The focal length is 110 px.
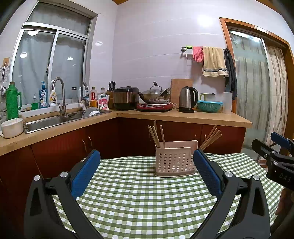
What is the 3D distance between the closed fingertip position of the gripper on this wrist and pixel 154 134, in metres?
0.264

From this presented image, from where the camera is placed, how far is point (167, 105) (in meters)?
1.034

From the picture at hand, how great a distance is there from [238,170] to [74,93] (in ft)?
5.393

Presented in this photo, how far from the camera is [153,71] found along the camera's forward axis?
4.483 feet

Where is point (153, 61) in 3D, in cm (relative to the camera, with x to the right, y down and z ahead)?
(9.1, -74.4, 134.0)

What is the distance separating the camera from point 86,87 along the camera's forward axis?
1005 millimetres

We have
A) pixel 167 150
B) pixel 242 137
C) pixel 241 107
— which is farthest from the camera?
pixel 241 107

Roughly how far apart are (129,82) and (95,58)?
625 millimetres

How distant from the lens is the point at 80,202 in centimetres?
25.7

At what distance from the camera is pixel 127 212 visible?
0.834 ft

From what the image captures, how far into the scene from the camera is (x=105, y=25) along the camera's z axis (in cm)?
127.2

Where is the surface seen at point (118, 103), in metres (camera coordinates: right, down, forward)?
(-0.285, -0.154, 1.104)

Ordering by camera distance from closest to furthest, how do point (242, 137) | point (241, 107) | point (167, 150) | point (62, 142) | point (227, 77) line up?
point (167, 150), point (62, 142), point (242, 137), point (227, 77), point (241, 107)

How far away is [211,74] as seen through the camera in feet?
3.357

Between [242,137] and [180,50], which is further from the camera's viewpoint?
[180,50]

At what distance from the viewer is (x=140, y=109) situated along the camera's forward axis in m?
1.038

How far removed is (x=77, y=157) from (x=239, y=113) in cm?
187.2

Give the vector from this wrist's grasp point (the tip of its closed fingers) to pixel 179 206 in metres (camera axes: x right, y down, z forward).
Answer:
(0.103, 0.249, 0.145)

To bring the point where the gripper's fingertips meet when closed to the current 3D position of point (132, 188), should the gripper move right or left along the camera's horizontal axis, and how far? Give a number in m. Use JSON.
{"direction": "left", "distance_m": 0.055}

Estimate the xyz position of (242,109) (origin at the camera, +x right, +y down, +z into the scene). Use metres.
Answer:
(1.346, -0.130, 1.161)

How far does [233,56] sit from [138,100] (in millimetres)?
1271

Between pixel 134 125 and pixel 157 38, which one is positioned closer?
pixel 134 125

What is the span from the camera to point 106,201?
290 mm

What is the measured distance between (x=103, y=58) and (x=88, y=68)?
1.032 ft

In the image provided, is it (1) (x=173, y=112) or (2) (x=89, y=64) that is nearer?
(1) (x=173, y=112)

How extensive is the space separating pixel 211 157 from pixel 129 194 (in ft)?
1.597

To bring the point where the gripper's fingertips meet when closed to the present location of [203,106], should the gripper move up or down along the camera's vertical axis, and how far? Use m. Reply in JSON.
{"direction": "up", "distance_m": 0.145}
